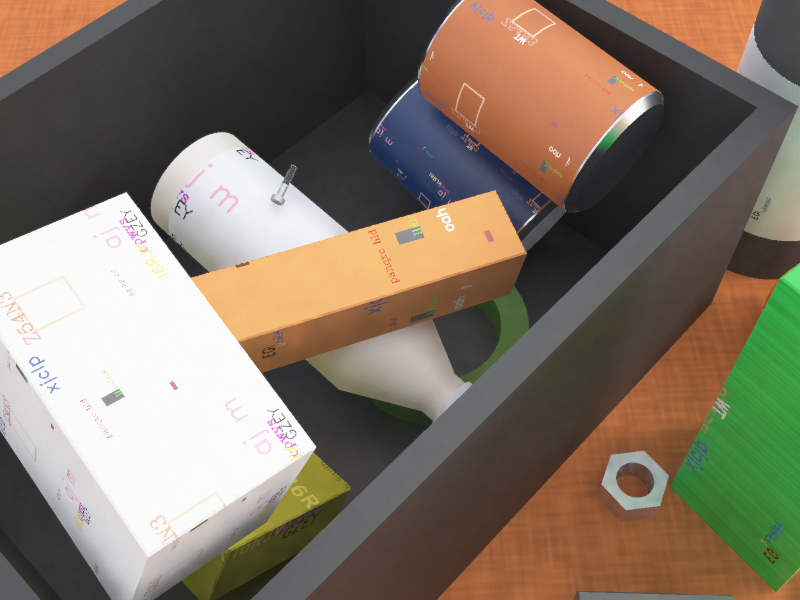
I need to know which of the point at (86,116) and the box near (367,281) is farther from the camera. -> the point at (86,116)
I need to know which of the can near (539,97) and the point at (42,407) is farther from the camera. -> the can near (539,97)
I need to know which of the point at (785,156) and the point at (735,438) is farther from the camera. -> the point at (785,156)
